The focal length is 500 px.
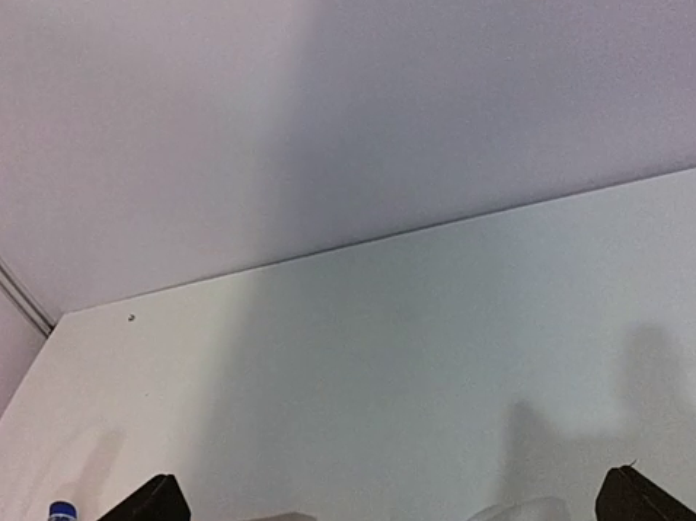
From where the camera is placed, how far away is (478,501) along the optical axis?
1.047 feet

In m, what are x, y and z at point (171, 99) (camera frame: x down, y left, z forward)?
(-0.183, 0.206, 0.529)

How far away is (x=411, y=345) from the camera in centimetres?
46.2

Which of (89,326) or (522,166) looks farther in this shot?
(89,326)

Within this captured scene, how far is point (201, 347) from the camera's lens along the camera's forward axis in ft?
1.933

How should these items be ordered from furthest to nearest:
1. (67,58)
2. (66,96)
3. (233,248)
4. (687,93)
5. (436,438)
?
(233,248), (66,96), (67,58), (687,93), (436,438)

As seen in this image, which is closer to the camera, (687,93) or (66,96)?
(687,93)

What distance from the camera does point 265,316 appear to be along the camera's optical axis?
1.927ft

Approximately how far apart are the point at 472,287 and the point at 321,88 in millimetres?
259

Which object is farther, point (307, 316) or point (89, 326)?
point (89, 326)

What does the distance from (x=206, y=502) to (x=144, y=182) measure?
40.4 cm

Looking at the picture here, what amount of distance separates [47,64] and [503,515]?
674 mm

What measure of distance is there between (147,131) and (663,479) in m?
0.623

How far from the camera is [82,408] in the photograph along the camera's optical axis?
23.31 inches

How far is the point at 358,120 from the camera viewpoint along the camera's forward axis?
518mm

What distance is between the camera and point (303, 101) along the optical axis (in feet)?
1.682

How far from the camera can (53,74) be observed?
1.708 ft

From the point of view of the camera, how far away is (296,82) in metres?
0.500

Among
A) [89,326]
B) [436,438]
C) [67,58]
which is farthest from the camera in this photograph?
[89,326]

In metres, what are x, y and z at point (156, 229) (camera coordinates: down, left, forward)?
(-0.043, 0.268, 0.660)

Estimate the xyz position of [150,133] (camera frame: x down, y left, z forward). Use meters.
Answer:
(-0.153, 0.242, 0.562)

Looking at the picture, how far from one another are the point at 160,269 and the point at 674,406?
0.671m

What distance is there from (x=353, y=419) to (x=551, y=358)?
0.178 metres
